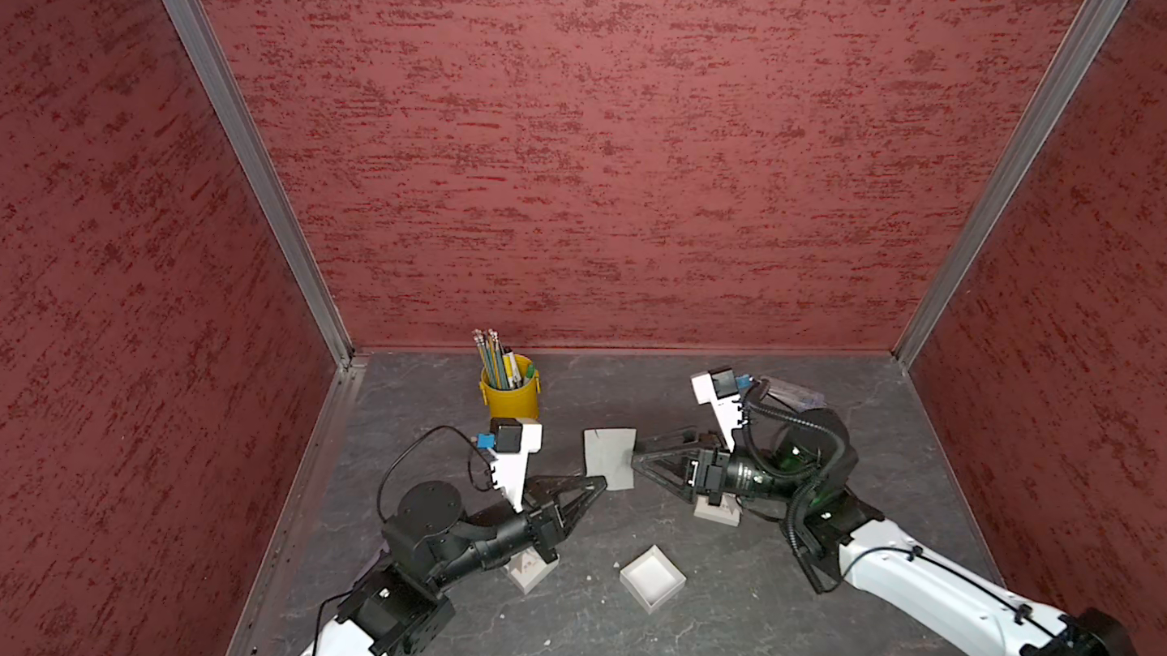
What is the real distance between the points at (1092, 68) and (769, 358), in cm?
64.8
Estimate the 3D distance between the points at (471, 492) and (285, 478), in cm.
63.3
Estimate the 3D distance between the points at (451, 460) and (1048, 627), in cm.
87.0
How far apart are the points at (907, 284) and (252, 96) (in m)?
1.166
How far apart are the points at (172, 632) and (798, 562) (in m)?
0.801
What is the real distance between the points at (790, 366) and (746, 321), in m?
0.134
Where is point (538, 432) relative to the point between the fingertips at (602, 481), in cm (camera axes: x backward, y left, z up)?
6.2, 6.5, 5.7
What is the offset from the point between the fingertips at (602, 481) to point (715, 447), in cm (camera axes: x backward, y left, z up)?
2.0, -12.2, 3.9
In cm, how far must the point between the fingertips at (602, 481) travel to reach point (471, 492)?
14.5
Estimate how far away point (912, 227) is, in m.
1.041
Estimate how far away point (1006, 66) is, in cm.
83.8
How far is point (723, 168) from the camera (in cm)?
94.1
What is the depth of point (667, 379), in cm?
120.0
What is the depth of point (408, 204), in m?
1.000
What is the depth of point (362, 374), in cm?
121.7
